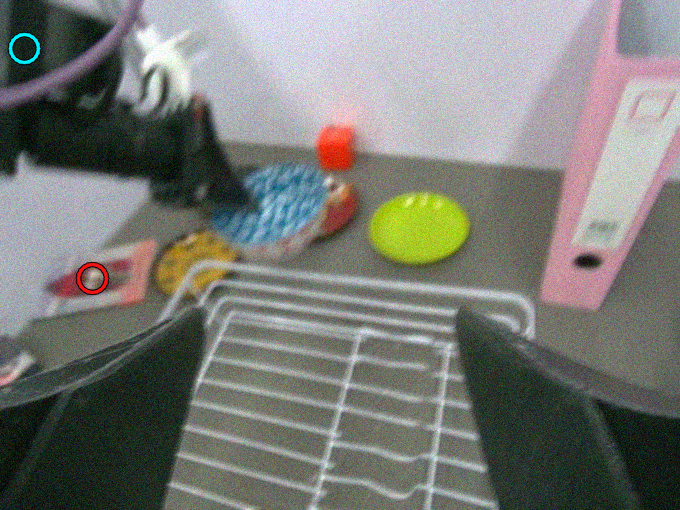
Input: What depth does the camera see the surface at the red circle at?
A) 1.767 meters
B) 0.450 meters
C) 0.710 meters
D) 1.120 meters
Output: C
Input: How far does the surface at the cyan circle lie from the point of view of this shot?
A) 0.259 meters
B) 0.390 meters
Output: A
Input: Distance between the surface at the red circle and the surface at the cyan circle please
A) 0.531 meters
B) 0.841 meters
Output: A
